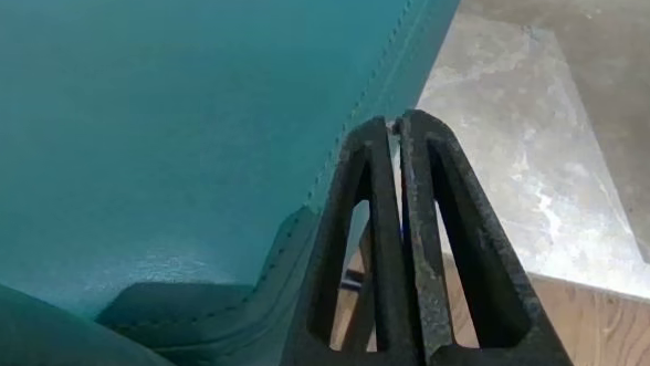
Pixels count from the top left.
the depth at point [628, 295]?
The depth is 80.9 cm.

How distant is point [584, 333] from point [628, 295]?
Close to 7.4 cm.

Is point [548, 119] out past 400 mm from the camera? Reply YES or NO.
YES

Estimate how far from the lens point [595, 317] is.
About 79.6 cm.

